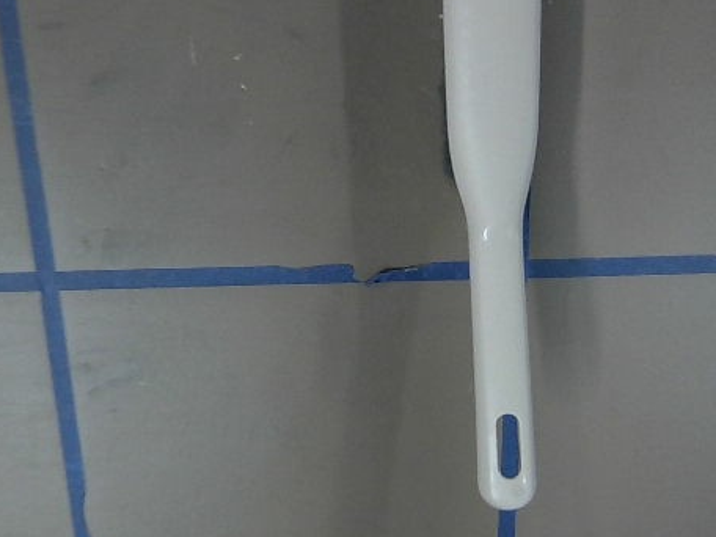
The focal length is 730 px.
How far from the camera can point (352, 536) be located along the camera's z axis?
405mm

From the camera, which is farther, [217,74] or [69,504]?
[69,504]

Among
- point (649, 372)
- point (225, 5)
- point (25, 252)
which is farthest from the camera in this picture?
point (649, 372)

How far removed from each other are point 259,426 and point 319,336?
0.197 feet

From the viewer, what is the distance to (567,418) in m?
0.392

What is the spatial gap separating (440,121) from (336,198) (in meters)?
0.062

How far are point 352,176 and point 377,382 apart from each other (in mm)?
109

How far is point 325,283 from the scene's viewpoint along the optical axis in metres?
0.371

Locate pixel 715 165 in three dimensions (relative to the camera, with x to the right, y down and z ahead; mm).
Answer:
(177, -51, 362)

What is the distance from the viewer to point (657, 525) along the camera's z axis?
409 millimetres

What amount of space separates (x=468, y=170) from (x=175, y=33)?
150mm

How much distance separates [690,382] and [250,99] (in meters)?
0.273

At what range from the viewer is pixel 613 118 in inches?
13.96

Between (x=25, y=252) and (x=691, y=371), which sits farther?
(x=691, y=371)

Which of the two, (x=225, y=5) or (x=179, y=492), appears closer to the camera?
(x=225, y=5)

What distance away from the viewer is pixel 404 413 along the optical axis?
0.389m

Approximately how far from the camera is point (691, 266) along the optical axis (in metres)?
0.374

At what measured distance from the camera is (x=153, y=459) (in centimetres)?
39.0

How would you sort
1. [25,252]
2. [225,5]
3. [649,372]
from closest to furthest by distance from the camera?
[225,5]
[25,252]
[649,372]

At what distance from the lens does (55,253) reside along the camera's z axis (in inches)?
14.30

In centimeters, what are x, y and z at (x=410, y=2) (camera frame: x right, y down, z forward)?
(2.4, -12.2, 34.1)

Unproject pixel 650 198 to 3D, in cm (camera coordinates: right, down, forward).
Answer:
(14.7, -3.5, 36.5)

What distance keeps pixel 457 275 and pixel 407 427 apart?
0.088 m
